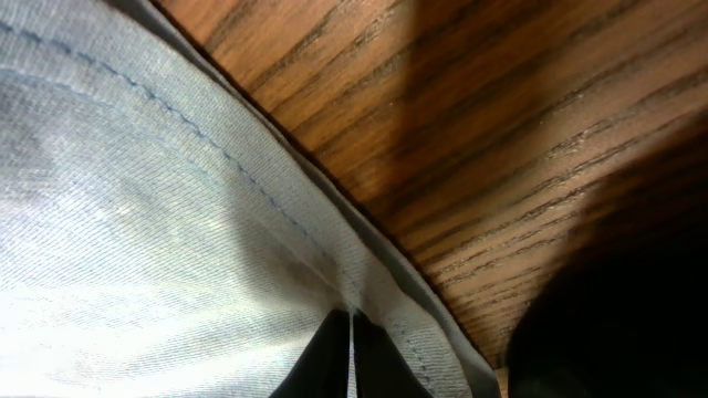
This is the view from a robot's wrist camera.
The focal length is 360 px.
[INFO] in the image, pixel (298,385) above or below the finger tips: Below
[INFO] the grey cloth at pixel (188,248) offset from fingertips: Left 4 centimeters, up 2 centimeters, forward 0 centimeters
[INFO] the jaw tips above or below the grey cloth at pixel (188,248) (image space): Below
